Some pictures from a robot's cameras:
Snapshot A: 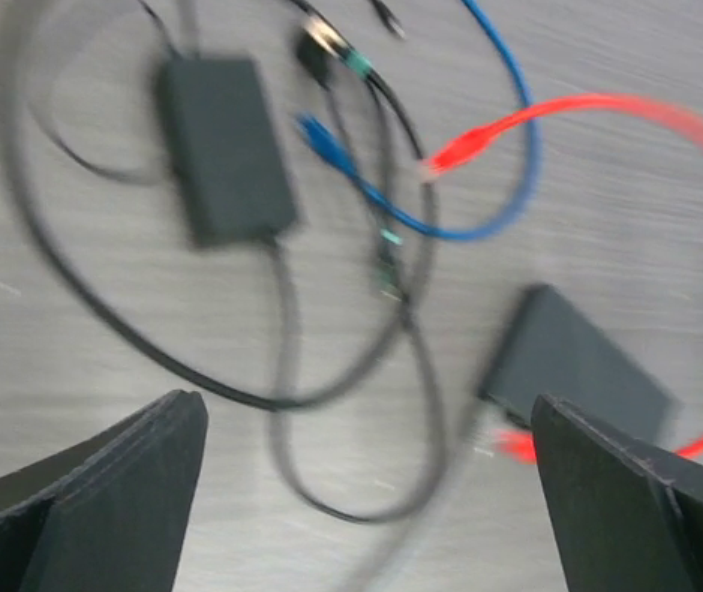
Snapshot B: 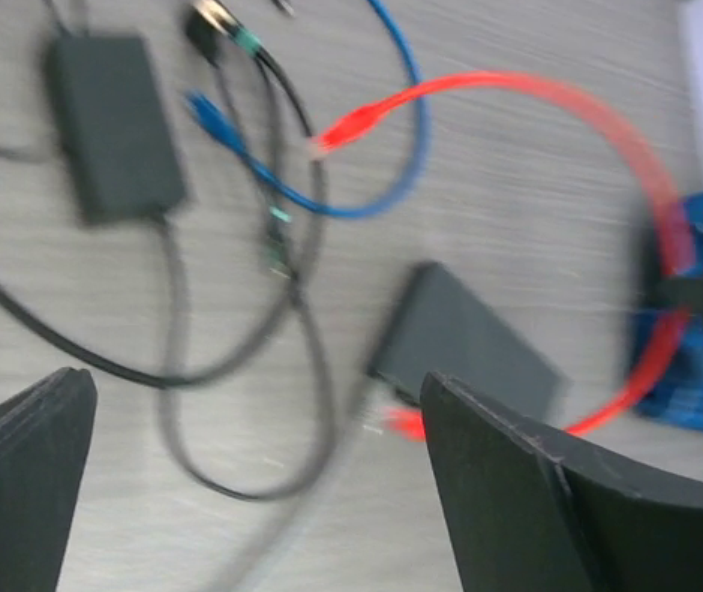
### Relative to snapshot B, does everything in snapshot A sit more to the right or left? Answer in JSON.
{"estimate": "right"}

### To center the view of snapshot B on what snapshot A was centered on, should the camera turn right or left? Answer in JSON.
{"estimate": "left"}

